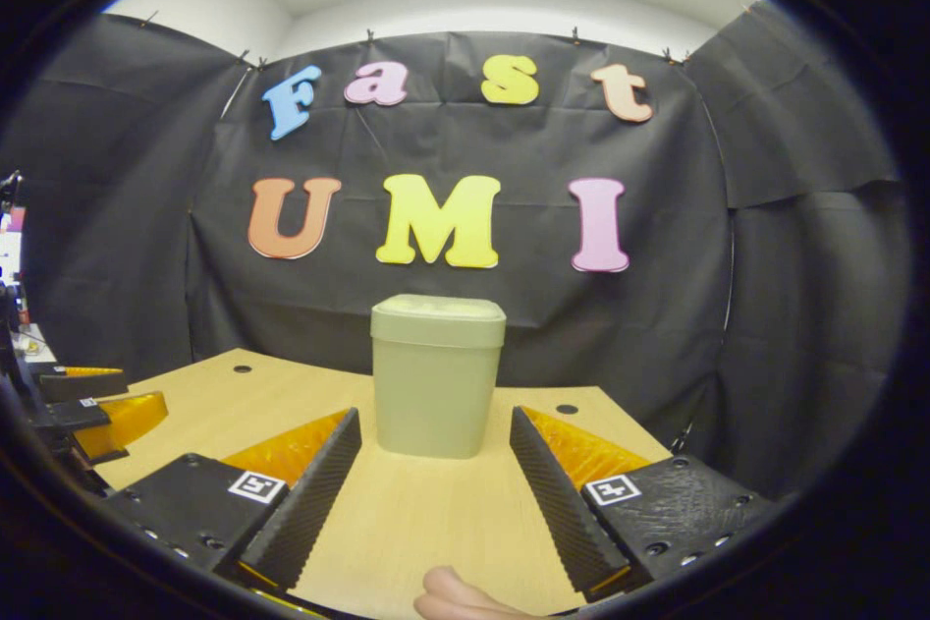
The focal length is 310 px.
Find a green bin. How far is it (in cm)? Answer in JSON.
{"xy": [436, 389], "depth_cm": 44.6}
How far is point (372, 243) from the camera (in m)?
0.89
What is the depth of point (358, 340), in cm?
86.9
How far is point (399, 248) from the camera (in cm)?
88.2
